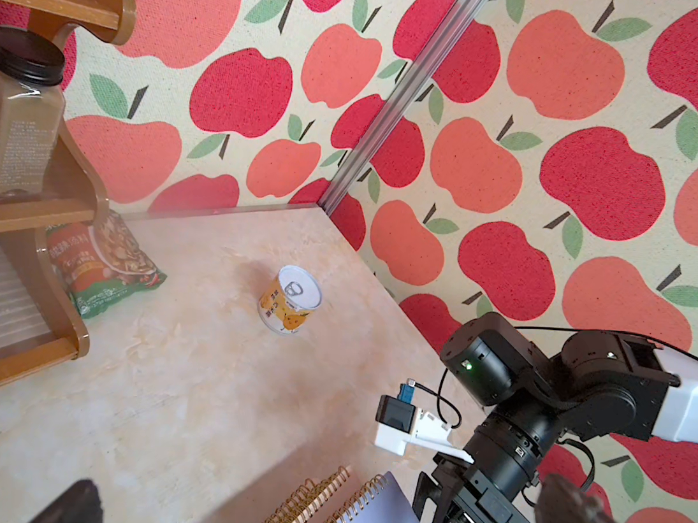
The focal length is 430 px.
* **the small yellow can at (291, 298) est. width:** 0.07 meters.
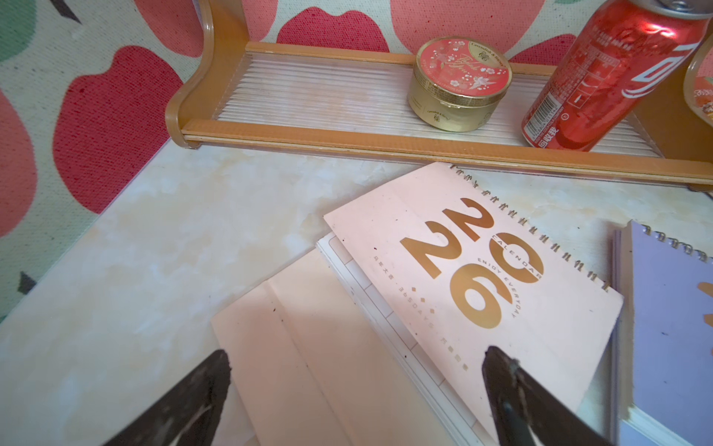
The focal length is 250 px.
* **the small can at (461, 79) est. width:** 0.09 meters.
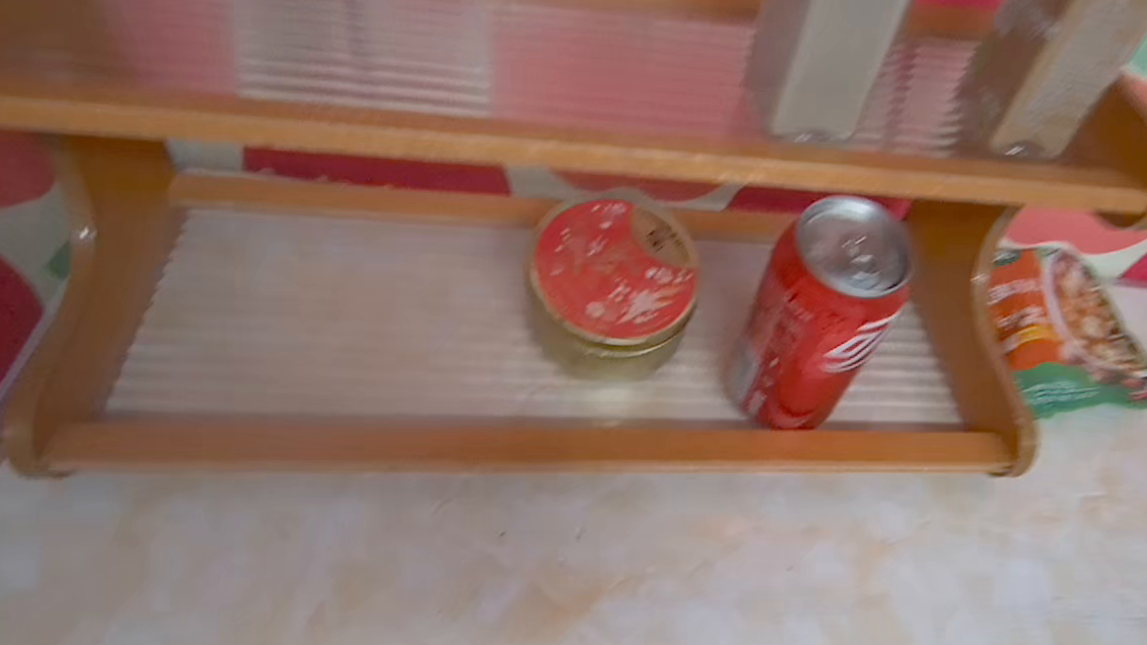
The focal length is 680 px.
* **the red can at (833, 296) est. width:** 0.06 meters.
